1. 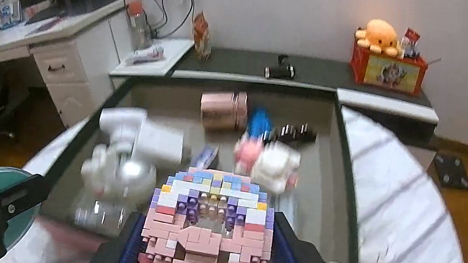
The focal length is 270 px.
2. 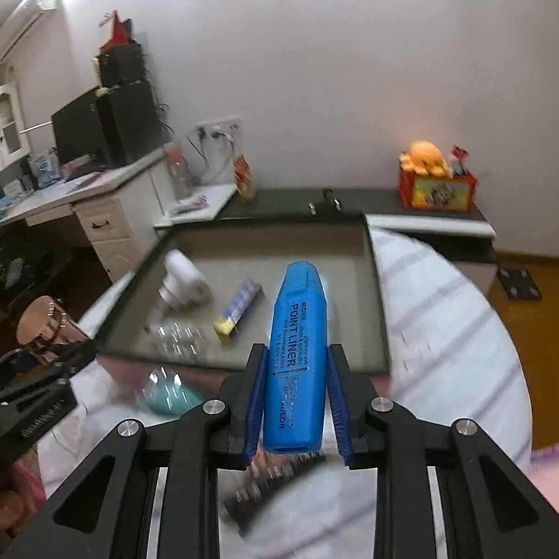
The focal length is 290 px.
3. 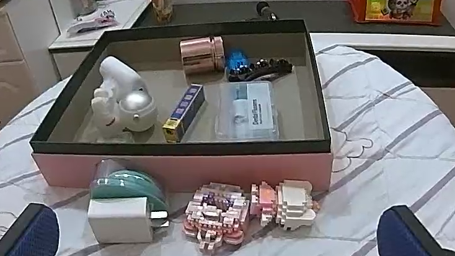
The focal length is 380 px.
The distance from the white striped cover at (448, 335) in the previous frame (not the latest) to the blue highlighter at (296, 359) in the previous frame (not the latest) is 9 inches.
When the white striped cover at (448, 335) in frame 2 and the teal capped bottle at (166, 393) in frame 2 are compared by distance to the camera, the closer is the teal capped bottle.
